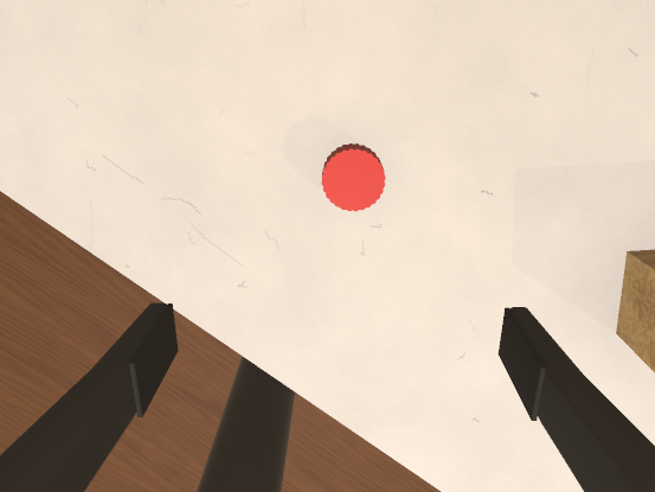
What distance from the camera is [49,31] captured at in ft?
0.68

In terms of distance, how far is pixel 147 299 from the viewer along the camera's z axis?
0.97 meters

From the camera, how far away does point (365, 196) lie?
21.2cm

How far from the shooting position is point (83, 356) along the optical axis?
3.354ft

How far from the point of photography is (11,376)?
1.04 m

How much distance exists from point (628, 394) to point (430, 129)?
17.8 centimetres

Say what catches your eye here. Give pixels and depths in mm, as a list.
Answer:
- cap (353,177): 209 mm

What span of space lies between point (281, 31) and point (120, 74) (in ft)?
0.23

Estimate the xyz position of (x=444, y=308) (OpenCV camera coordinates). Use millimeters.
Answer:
(58, 31, 246)

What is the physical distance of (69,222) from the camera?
23.5 centimetres

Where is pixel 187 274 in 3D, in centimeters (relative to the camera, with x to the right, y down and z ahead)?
(-6.6, 1.3, 24.3)

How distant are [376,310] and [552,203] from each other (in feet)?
0.32

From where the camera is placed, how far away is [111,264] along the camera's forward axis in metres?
0.24

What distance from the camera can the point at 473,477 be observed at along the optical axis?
0.28 metres
